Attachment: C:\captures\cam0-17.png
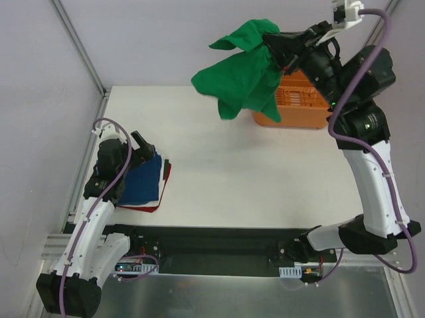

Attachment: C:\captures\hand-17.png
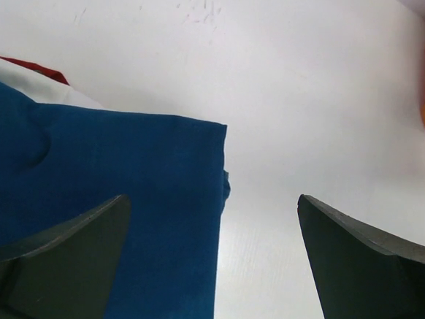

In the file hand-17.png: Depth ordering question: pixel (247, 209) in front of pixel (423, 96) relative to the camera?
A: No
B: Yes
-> B
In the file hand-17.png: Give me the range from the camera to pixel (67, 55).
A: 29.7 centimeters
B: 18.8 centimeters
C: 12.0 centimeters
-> A
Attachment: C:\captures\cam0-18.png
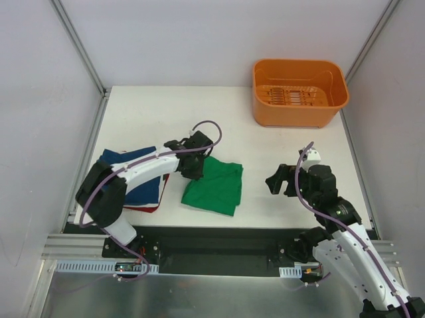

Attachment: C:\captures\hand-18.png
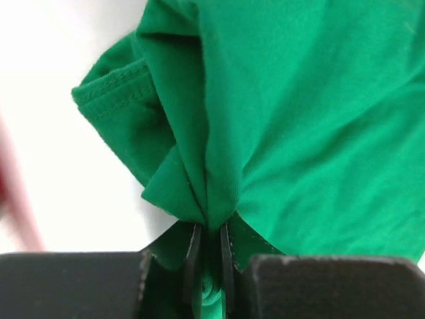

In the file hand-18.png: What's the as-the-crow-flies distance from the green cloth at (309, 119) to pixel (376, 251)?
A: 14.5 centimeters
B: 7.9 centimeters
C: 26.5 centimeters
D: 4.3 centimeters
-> A
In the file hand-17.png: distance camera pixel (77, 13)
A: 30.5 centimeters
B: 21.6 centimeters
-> A
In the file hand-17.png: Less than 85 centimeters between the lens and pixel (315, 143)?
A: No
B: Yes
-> B
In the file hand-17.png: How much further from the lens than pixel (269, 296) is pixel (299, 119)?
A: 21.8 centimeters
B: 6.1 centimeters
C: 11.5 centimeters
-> B
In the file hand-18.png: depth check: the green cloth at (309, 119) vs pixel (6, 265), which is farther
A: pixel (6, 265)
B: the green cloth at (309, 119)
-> B
